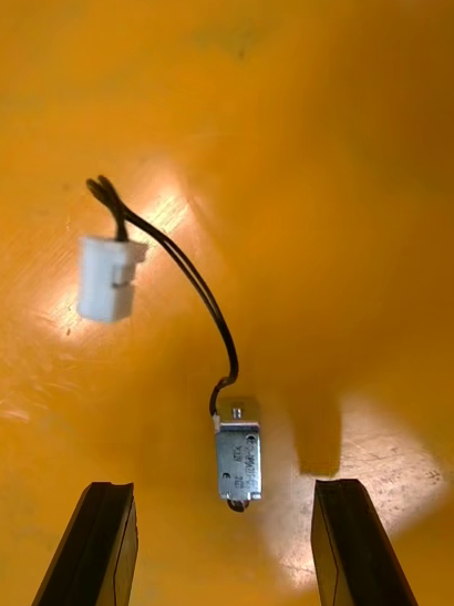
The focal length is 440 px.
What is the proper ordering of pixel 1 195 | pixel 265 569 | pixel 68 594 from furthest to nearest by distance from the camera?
pixel 265 569 → pixel 1 195 → pixel 68 594

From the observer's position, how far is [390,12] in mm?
80

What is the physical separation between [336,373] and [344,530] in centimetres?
3.3

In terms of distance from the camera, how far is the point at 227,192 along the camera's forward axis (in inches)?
3.62

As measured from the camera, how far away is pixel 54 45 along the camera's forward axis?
85 mm

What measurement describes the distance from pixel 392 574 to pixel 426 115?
0.086 m

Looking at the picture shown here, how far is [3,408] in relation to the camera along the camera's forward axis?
0.111 meters

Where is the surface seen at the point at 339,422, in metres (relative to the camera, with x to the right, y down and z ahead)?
(0.028, 0.029, 0.108)

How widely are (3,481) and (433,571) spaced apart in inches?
4.73

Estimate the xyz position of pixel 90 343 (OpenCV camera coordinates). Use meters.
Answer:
(-0.033, 0.010, 0.105)

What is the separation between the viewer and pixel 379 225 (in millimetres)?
92

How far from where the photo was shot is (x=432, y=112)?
8.5 centimetres

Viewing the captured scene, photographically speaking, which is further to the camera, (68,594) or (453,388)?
(453,388)

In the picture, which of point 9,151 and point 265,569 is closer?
point 9,151

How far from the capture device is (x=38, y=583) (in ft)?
0.424

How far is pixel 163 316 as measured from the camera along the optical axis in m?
0.102

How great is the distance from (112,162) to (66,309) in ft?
0.117

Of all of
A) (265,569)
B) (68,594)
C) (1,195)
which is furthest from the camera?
(265,569)

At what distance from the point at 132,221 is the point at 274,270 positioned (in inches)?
1.30

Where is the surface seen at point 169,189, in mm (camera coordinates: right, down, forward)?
(-12, -24, 92)

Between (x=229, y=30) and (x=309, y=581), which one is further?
(x=309, y=581)

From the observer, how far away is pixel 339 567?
0.260 feet

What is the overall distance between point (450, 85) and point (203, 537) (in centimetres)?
12.5
